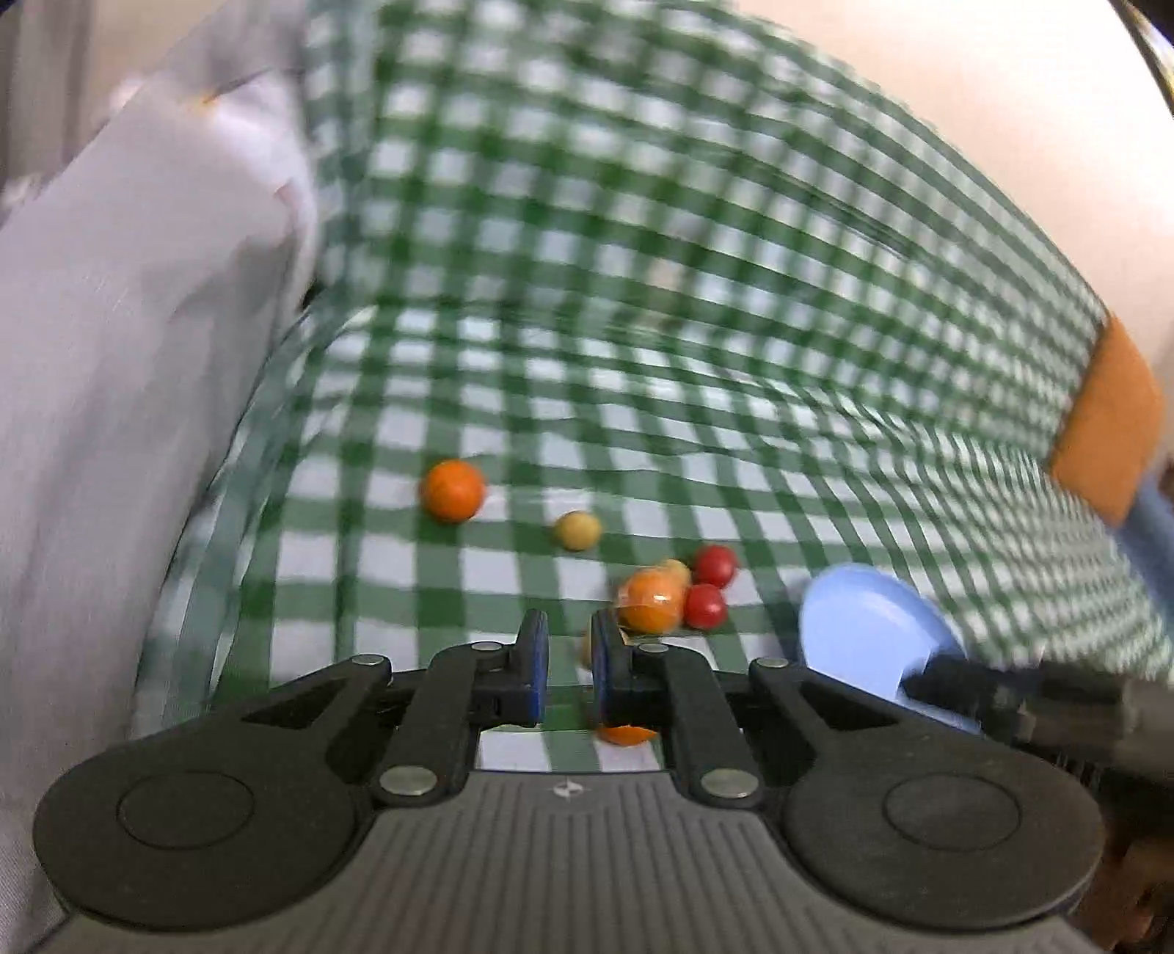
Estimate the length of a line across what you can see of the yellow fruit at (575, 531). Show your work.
True size ≈ 3.3 cm
Endpoints: (553, 531), (602, 531)
Size in pixels = 602 - 553 = 49 px
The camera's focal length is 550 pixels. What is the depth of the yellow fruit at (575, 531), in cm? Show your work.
Depth = focal length * true size / size in pixels = 550 * 3.3 / 49 = 37.0 cm
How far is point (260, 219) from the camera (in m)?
0.280
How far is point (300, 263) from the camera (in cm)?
37.0
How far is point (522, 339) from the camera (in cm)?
53.6
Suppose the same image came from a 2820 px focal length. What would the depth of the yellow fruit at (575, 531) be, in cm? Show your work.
Depth = focal length * true size / size in pixels = 2820 * 3.3 / 49 = 189.9 cm
